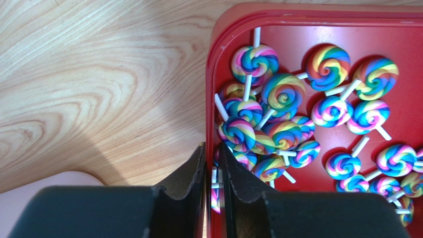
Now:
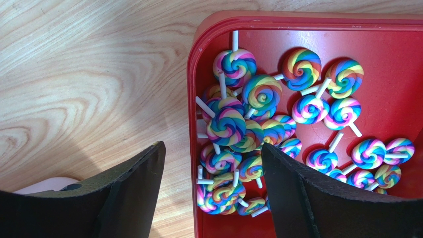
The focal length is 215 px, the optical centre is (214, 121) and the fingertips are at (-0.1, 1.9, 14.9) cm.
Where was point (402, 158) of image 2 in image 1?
out of view
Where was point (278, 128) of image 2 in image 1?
[295, 130]
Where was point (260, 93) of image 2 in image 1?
[281, 93]
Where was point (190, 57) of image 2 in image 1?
[210, 55]
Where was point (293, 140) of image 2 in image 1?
[311, 142]
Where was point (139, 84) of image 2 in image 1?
[154, 80]
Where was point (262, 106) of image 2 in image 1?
[282, 107]
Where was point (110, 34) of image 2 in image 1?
[125, 27]
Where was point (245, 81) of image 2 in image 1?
[265, 80]
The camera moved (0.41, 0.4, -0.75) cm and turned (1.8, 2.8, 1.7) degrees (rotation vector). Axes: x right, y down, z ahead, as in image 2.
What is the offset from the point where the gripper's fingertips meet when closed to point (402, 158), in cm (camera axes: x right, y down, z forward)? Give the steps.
Match in image 1: out of view, so can't triangulate
Depth by eye ≈ 17.8 cm
Right of the camera ≈ 15.7 cm
Down from the camera ≈ 3.2 cm
Offset = (right, down, depth) - fingertips = (15.7, 3.2, 17.8) - (-0.1, 1.9, 14.9) = (15.8, 1.3, 2.9) cm
Would the fingertips close on that exact spot? no
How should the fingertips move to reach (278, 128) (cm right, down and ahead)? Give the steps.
Match in image 1: (295, 130)
Lens distortion: small
Corrected for the turn = (295, 130) rotated by (-1.8, -2.8, -1.7) degrees = (284, 134)
Disparity in x = 284 - 278 = 6 px, too small to triangulate
Depth by eye ≈ 15.5 cm
Right of the camera = (x - centre x) × depth / focal length = (278 - 214) × 15.5 / 215 = 4.6 cm
Down from the camera = (y - centre y) × depth / focal length = (128 - 121) × 15.5 / 215 = 0.5 cm
Offset = (right, down, depth) - fingertips = (4.6, 0.5, 15.5) - (-0.1, 1.9, 14.9) = (4.7, -1.4, 0.6) cm
Would the fingertips close on that exact spot? maybe
